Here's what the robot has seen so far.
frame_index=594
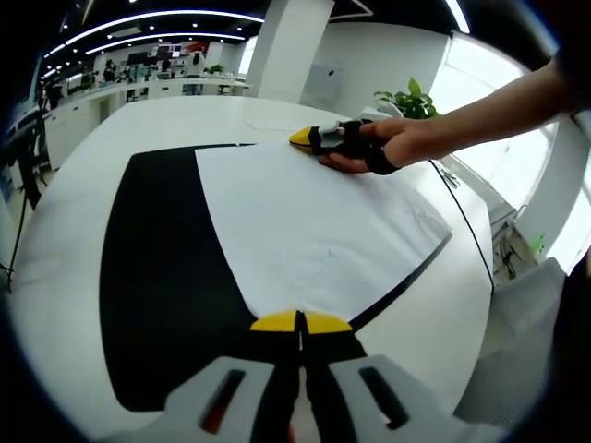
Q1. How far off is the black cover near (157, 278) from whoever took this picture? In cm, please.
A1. 10.9

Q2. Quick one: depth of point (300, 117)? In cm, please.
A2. 65.7

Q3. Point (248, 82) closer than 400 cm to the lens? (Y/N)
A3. Y

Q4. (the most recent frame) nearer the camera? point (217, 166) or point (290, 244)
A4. point (290, 244)

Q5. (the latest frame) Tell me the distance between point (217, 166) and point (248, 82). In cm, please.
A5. 302.4

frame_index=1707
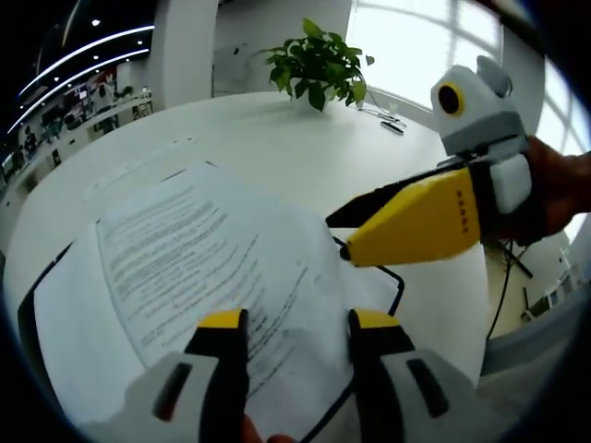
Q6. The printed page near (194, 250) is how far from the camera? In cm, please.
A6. 15.0

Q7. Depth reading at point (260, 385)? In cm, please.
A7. 8.4

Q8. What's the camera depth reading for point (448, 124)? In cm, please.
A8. 10.6

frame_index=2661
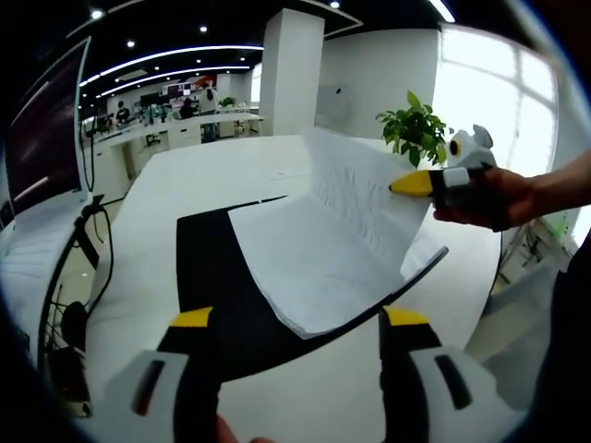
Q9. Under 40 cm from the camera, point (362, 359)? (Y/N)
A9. Y

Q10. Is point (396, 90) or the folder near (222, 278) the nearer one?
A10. folder near (222, 278)

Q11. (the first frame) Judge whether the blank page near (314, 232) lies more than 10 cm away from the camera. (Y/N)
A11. Y

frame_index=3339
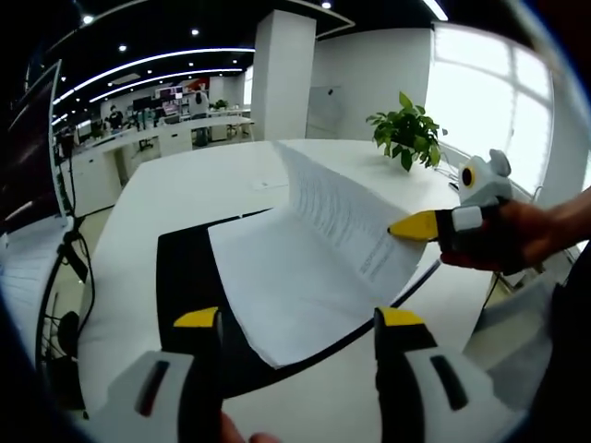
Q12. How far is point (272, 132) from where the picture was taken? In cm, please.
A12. 272.0

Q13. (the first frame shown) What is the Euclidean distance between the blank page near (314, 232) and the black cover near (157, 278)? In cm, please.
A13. 14.2

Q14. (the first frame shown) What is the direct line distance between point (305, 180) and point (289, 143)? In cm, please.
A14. 13.2

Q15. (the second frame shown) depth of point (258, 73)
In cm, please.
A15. 215.6

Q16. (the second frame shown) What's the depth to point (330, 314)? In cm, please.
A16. 12.1

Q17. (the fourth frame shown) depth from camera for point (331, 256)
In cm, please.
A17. 31.8

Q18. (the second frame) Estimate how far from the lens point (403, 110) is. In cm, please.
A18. 164.2

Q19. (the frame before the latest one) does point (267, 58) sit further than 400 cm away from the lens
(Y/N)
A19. N

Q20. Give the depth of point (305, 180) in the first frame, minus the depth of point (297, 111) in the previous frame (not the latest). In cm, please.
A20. -242.4

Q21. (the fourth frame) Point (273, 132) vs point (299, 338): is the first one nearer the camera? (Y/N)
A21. N

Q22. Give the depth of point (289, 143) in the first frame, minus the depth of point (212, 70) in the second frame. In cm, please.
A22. -203.5

